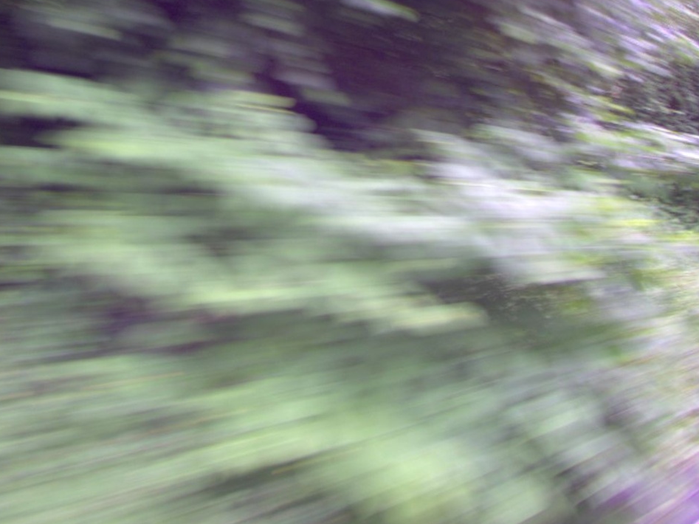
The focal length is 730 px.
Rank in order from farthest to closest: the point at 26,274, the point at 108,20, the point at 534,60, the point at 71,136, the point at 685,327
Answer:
1. the point at 685,327
2. the point at 534,60
3. the point at 26,274
4. the point at 108,20
5. the point at 71,136

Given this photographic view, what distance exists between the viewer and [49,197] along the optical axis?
3.95 metres

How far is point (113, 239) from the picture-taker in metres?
2.44

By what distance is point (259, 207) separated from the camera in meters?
2.54

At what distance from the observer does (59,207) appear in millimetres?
4057

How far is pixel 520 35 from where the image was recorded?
13.5 feet

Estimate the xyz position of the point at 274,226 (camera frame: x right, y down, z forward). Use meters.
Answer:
(-0.30, -0.14, 2.89)

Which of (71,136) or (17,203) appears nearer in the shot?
(71,136)

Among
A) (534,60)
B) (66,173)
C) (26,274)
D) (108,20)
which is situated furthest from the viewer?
(534,60)

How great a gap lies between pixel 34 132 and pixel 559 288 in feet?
13.5

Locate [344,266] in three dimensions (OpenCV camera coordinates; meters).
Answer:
(-0.03, 0.01, 3.12)

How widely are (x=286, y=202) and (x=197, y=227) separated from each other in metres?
0.69

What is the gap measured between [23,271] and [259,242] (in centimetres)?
191

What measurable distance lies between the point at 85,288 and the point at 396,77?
295cm

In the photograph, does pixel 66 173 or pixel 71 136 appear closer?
pixel 71 136

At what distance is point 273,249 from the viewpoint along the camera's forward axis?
8.59 ft

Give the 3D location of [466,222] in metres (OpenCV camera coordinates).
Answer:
(0.39, -0.13, 2.59)

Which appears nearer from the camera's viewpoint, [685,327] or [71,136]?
[71,136]

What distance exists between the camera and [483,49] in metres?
4.52

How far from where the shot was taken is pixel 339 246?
2.72 metres

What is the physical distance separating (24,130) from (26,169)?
9.27 feet

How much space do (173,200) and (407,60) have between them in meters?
3.02

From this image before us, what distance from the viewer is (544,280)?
4015 millimetres
